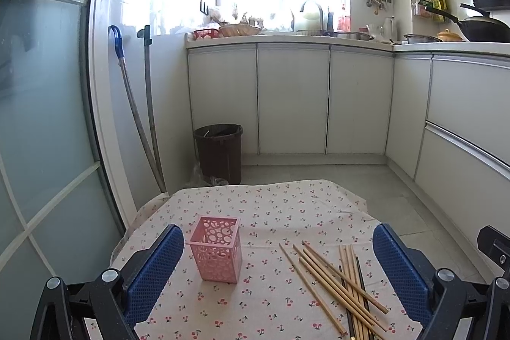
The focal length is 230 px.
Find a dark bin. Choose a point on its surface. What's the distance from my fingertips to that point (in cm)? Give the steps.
Where the fingertips would meet: at (278, 222), depth ≈ 13.1 cm
Dark bin: at (219, 142), depth ≈ 108.7 cm
Forward = object depth − fingertip depth = 108.7 − 13.1 = 95.6 cm
Right of the fingertips ≈ -28.6 cm
Down from the fingertips ≈ -12.6 cm
Straight-line distance = √(forward² + right² + down²) = √(95.6² + (-28.6)² + (-12.6)²) = 100.6 cm
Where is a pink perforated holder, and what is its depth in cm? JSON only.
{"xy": [217, 260], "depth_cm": 35.2}
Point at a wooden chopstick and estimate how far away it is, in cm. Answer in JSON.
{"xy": [307, 284], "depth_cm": 37.0}
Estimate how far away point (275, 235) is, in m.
0.499
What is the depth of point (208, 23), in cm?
148.1
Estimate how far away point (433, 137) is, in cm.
89.6
